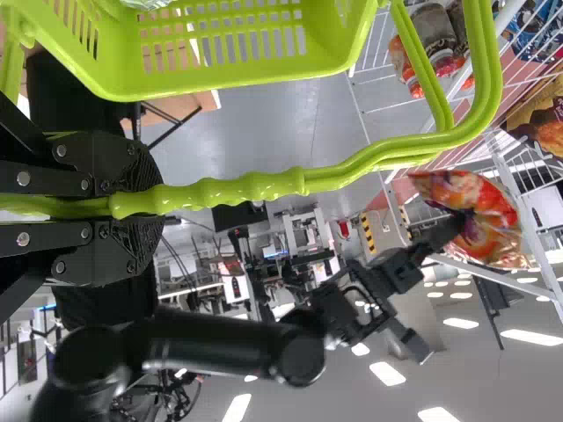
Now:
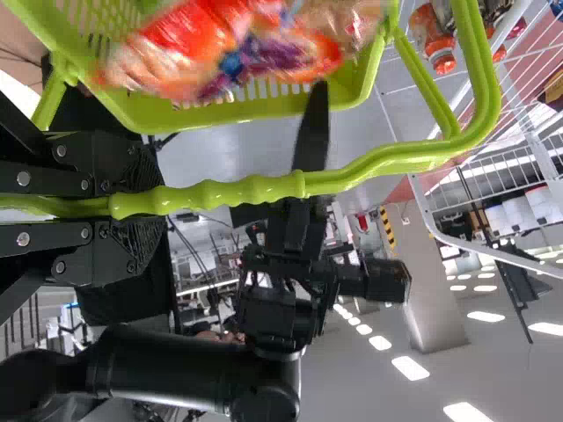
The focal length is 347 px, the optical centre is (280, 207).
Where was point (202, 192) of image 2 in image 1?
moved
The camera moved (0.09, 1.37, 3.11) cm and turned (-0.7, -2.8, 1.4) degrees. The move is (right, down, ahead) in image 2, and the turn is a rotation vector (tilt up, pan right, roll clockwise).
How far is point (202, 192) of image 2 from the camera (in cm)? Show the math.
In image 1: it moved, so can't triangulate
Depth ≈ 16.9 cm
